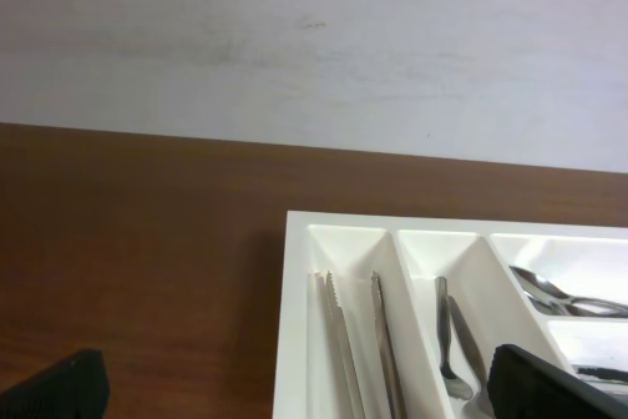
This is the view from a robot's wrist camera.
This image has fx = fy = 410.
**Question:** I want to touch the thin metal utensil at column 398, row 413. How should I move, in my own frame?
**Answer:** right: 6.2 centimeters; down: 14.9 centimeters; forward: 10.8 centimeters

**Question:** Give the two-axis move, ignoring depth, that centers the gripper on the spoon at column 459, row 390.
**Answer:** right: 10.5 centimeters; down: 14.3 centimeters

**Question:** Is the gap between the fingertips and the tray at column 626, row 266 smaller than 30 centimeters? Reply YES or NO.
**Answer:** NO

**Question:** how far ahead along the gripper direction is the spoon at column 459, row 390
**Answer:** ~12.0 centimeters

